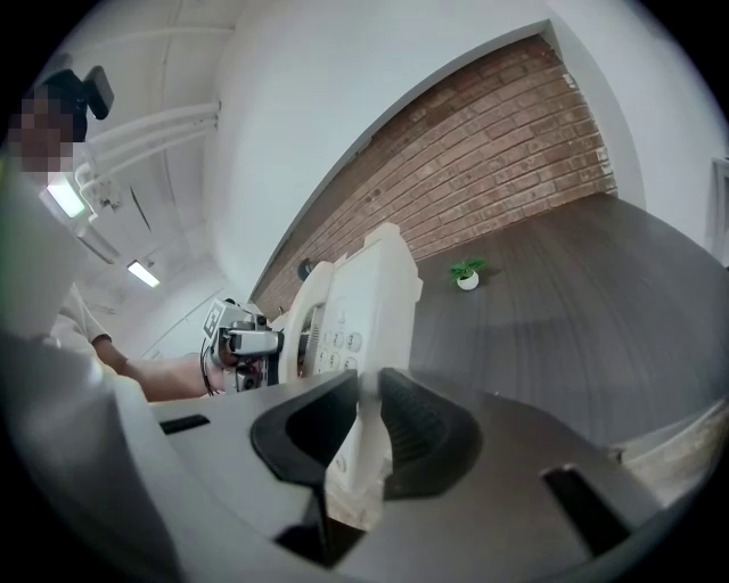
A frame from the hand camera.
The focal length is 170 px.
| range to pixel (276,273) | 212.9 centimeters |
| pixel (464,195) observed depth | 65.8 centimeters |
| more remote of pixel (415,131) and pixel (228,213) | pixel (228,213) |
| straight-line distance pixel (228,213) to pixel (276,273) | 97.7 centimeters |
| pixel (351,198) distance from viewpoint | 96.0 centimeters |
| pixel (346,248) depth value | 121.8 centimeters |
